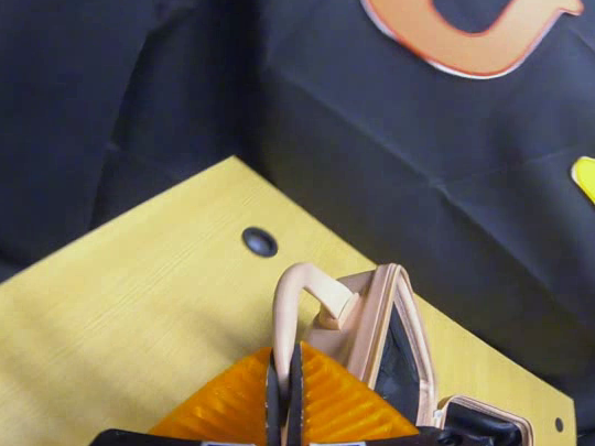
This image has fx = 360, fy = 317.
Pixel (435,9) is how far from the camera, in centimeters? The camera is separated from pixel (435,9) by 34.9 cm.
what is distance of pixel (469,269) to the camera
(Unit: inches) Pixel (469,269) sits 20.1 in from the camera.
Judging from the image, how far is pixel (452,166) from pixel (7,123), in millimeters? Between pixel (452,166) and pixel (7,123), the distance is 657 mm.
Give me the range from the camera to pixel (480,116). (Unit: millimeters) Measured from the camera, pixel (480,116) is 399 mm away.
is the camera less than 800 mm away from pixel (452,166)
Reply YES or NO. YES.
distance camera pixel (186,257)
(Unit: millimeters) Pixel (186,257) has a depth from the camera of 347 mm.
